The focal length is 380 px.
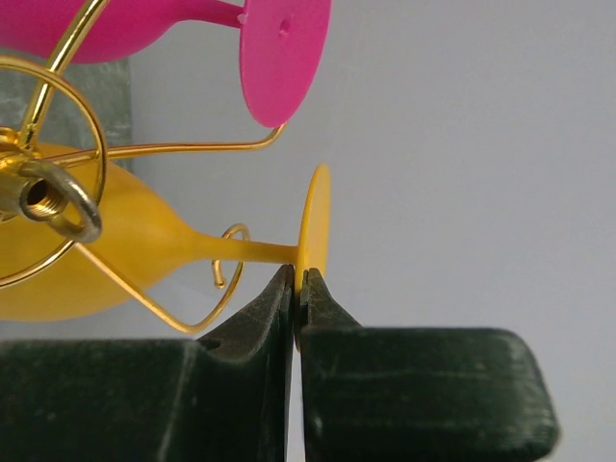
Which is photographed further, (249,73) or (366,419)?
(249,73)

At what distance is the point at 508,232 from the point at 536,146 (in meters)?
0.091

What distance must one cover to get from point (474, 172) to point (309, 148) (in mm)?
182

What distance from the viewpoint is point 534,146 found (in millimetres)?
353

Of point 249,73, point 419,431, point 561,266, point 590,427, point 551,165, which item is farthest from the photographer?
point 590,427

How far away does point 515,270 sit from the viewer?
0.405 m

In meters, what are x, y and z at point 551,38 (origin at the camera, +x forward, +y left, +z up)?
(0.315, -0.200, 0.160)

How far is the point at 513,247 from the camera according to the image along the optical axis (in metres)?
0.397

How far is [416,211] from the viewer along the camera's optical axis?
42.1 centimetres

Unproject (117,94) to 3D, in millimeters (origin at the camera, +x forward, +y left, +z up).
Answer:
(490, 258, 174)

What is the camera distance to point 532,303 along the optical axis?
1.349ft

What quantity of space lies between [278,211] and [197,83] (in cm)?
18.6

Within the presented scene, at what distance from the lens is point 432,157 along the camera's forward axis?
1.284 ft

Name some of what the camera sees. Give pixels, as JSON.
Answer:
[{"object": "yellow stemmed wine glass", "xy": [106, 260]}]

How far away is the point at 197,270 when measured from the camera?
22.72 inches

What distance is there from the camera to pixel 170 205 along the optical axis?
0.562m

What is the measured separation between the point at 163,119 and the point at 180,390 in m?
0.533

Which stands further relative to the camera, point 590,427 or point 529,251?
point 590,427
